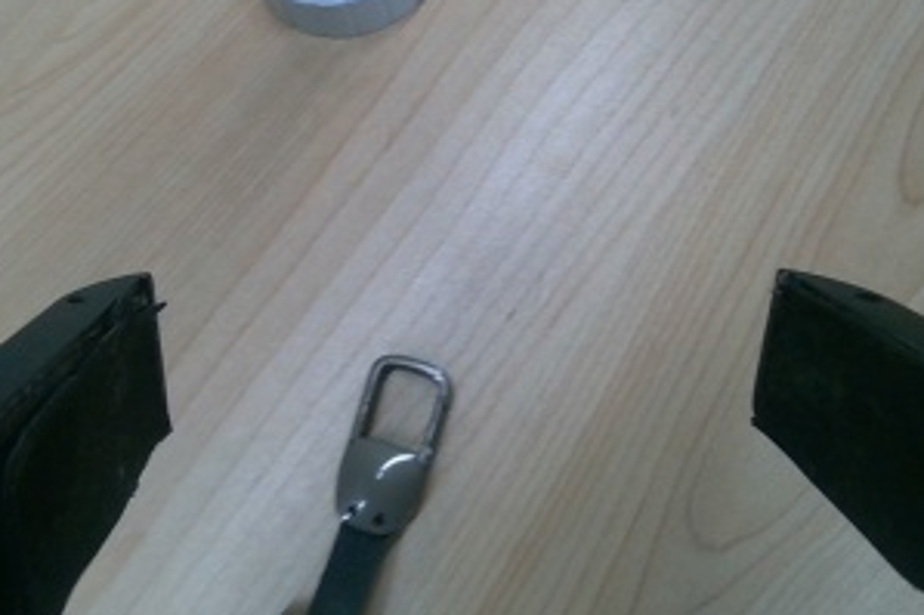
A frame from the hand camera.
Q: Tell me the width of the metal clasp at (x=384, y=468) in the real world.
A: 0.8 in
